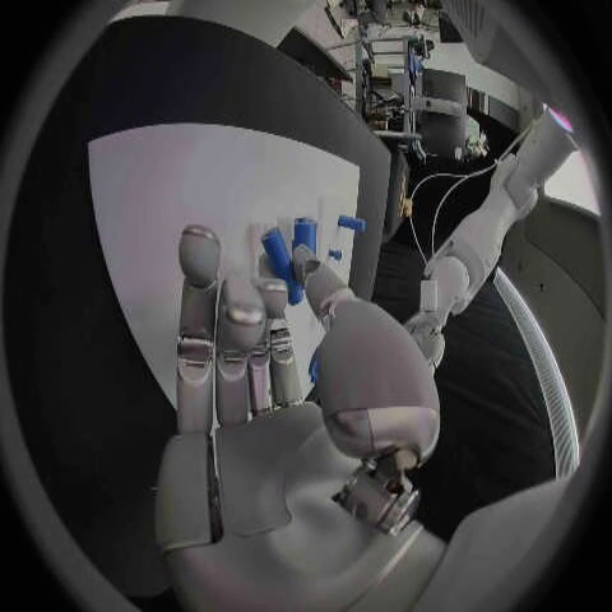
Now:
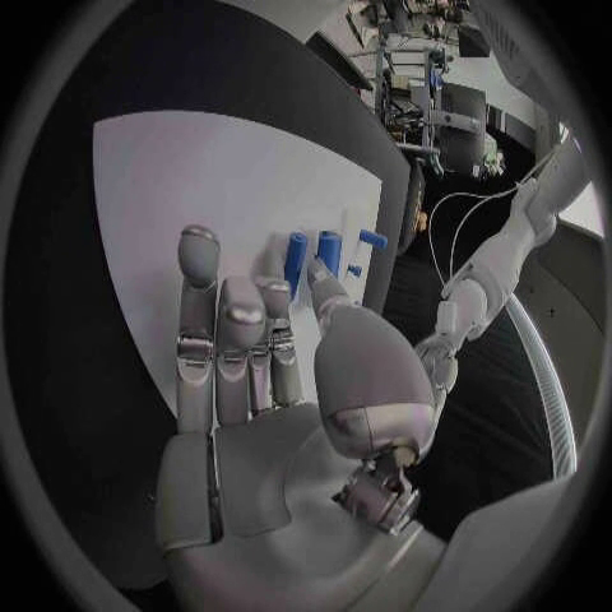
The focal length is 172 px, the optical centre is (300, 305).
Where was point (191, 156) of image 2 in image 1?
[179, 161]
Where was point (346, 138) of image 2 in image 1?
[321, 131]
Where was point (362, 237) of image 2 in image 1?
[341, 223]
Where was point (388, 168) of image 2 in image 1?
[367, 156]
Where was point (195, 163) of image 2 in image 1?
[183, 167]
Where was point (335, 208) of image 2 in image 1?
[313, 197]
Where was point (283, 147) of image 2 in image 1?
[260, 145]
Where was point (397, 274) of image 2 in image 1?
[385, 260]
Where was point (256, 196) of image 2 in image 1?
[237, 192]
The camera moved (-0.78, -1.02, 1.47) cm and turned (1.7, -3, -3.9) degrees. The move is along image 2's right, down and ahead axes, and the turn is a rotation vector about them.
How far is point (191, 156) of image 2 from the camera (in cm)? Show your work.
Match in image 1: (179, 161)
Lens distortion: too large to triangulate
Depth ≈ 7.2 cm
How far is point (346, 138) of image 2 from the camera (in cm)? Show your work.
Match in image 1: (321, 131)
Lens distortion: too large to triangulate
Depth ≈ 17.6 cm
